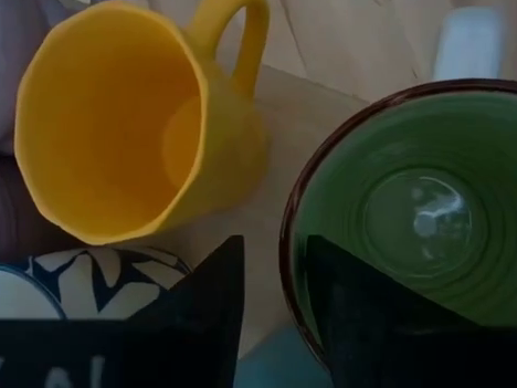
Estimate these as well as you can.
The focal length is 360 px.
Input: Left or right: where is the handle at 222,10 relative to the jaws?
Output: left
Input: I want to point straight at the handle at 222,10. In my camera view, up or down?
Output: up
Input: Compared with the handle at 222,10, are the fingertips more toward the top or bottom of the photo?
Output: bottom
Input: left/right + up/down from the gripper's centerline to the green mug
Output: 7.3 cm right / 0.8 cm up
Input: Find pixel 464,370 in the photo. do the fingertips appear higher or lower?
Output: higher
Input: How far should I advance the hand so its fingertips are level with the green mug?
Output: 4.3 cm
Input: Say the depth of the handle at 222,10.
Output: 13.0 cm
